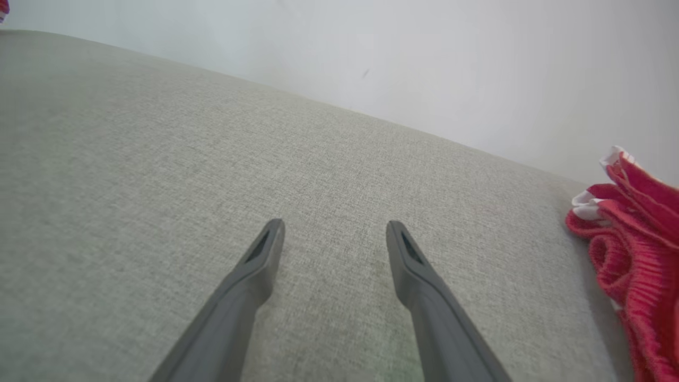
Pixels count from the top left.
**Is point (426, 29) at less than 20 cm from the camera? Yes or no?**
No.

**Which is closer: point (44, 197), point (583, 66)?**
Point (44, 197).

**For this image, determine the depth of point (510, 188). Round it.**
~20 cm.

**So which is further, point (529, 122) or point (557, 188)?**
Point (529, 122).

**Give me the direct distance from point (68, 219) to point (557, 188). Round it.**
~32 cm.

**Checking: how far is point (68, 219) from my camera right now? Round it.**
~11 cm.

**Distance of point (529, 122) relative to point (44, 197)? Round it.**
~52 cm.

